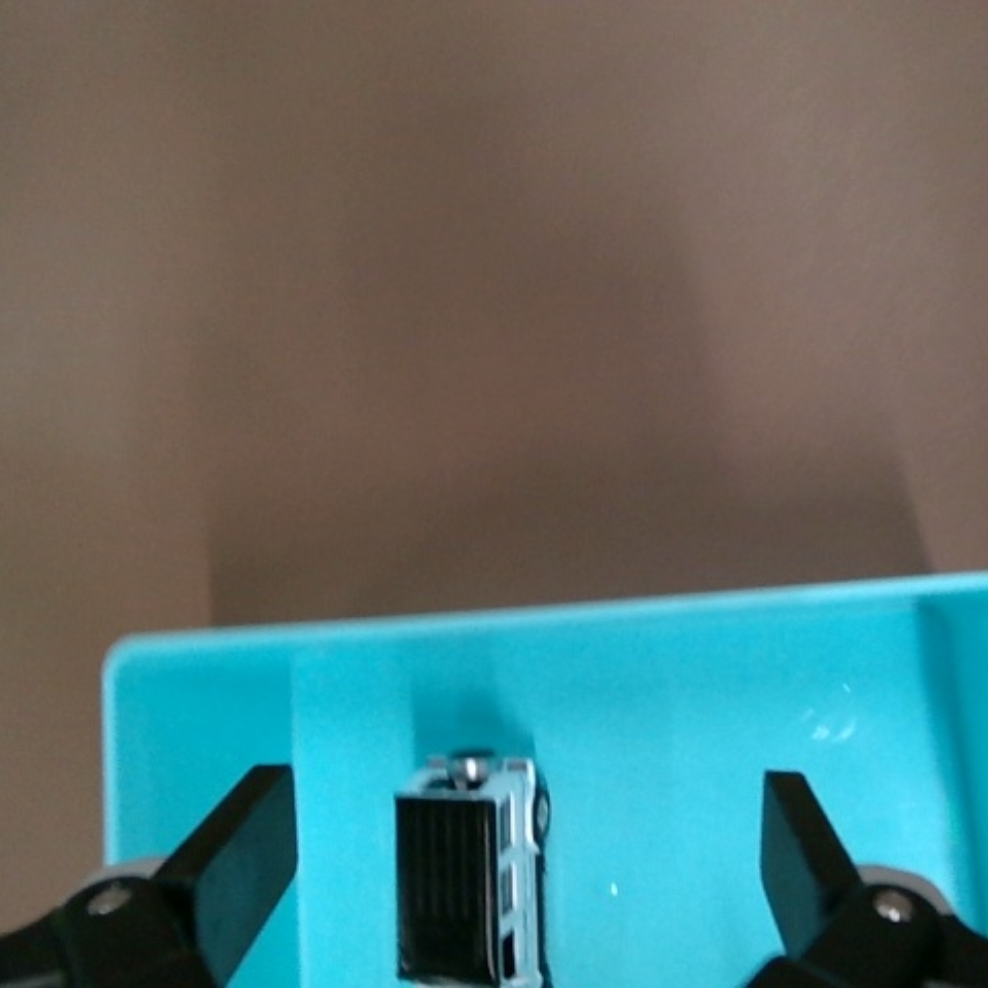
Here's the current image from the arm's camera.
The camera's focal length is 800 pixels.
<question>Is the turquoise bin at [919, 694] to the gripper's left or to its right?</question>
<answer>right</answer>
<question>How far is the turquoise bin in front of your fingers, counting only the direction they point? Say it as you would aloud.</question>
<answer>twelve centimetres</answer>
